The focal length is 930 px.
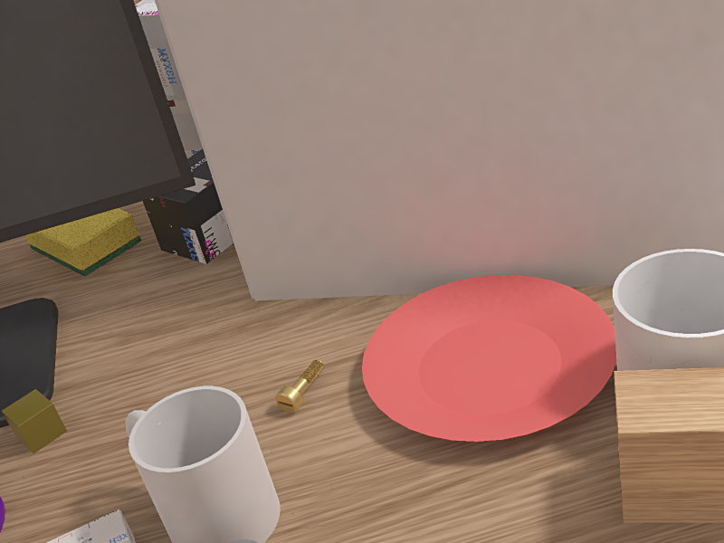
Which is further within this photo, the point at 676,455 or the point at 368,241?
the point at 368,241

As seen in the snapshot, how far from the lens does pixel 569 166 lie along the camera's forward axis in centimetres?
67.7

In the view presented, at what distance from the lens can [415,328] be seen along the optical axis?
715 mm

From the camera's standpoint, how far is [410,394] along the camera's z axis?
659 millimetres

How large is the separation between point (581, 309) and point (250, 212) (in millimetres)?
272

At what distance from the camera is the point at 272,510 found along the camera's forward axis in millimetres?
591

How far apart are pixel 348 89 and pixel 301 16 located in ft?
0.201

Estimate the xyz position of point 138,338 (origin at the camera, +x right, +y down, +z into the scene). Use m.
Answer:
(-0.191, 0.057, 0.799)

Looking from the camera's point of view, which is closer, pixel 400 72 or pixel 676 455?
pixel 676 455

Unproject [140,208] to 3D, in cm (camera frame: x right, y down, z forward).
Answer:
(-23.6, -6.7, 99.9)

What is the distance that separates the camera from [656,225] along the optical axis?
0.692 m

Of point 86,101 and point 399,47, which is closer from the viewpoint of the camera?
point 399,47

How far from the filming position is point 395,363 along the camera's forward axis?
0.687 meters

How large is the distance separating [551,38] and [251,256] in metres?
0.306

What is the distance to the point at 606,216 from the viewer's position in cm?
69.5

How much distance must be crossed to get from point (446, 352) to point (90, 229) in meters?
0.403

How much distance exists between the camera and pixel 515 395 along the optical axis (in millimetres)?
644
